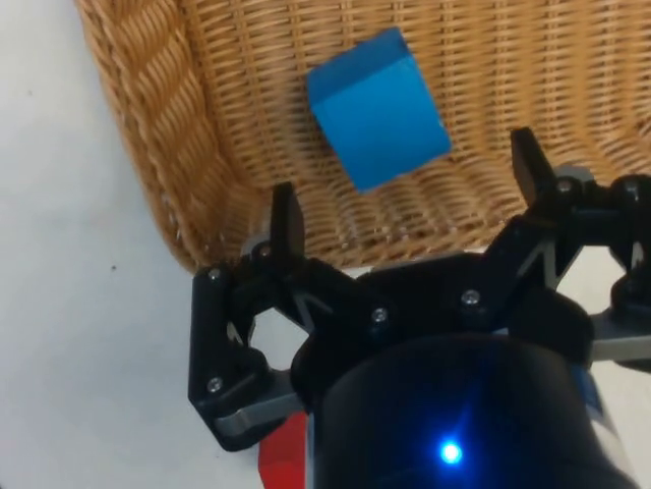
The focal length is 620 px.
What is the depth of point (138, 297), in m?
0.400
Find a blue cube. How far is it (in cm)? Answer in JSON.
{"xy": [377, 106], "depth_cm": 26.9}
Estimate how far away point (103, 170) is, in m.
0.351
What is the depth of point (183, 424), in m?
0.465
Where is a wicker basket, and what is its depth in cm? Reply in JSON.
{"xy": [141, 123], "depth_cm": 27.2}
